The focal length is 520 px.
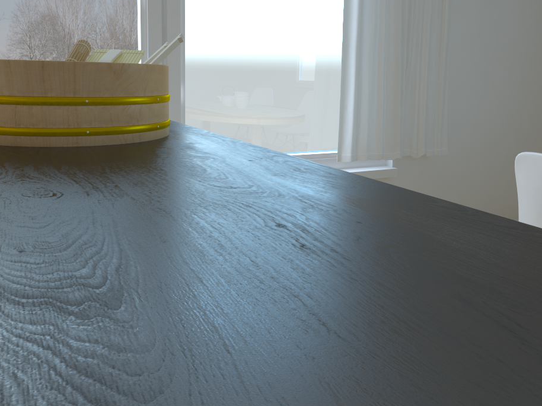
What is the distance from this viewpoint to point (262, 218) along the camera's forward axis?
465 mm

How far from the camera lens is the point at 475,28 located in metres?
3.19

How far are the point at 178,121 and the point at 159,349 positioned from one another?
2323mm

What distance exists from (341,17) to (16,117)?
7.63ft

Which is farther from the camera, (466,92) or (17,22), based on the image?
(466,92)

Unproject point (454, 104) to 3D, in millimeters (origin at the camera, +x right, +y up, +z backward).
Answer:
(1148, 619, -3244)

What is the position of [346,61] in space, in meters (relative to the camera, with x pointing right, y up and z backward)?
(0.40, 0.75, -2.75)

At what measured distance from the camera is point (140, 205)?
19.6 inches

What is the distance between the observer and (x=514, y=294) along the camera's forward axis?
1.04 feet

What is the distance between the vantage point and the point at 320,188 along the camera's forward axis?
588 millimetres

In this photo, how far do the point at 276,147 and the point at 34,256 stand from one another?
2486 mm

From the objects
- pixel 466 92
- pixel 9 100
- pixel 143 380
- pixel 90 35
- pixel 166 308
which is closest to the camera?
pixel 143 380

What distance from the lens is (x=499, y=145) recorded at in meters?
3.52

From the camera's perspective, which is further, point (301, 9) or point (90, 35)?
point (301, 9)

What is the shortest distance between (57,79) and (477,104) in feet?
10.0

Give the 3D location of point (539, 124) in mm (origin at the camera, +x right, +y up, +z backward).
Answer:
(1897, 553, -3679)

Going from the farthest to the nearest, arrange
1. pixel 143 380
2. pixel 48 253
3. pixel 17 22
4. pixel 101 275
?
pixel 17 22 → pixel 48 253 → pixel 101 275 → pixel 143 380

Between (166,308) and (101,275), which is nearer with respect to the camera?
(166,308)

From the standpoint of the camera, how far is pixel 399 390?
220 mm

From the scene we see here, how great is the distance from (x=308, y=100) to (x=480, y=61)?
1.24 m

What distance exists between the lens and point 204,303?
0.97ft

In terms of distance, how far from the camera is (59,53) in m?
2.20

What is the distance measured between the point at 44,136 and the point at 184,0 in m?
1.76
